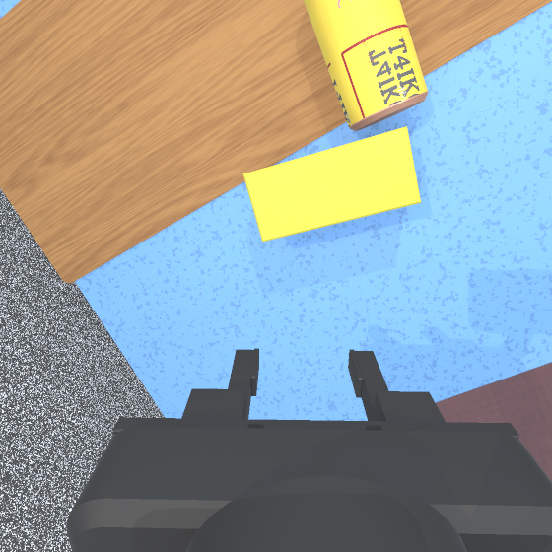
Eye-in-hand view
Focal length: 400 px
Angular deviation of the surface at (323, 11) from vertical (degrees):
45
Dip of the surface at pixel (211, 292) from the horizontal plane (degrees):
0
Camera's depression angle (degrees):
71
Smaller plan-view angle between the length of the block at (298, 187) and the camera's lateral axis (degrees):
16
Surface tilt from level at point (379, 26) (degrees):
16
